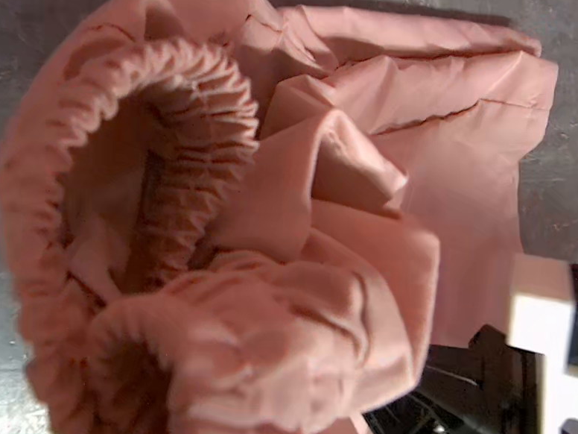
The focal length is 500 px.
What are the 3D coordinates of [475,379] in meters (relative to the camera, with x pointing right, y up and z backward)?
(0.089, -0.075, -0.293)

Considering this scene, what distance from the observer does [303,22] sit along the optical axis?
0.307 meters

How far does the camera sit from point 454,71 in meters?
0.399

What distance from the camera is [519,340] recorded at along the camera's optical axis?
25.2cm

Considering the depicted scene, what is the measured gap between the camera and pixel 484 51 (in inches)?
17.16

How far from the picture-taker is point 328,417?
0.086 metres

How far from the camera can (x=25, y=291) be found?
0.073 meters

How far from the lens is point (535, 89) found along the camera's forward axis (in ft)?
1.575

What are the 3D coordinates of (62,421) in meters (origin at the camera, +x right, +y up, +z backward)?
(-0.033, -0.028, -0.071)

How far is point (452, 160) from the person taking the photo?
0.429 meters

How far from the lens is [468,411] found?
27.8 centimetres
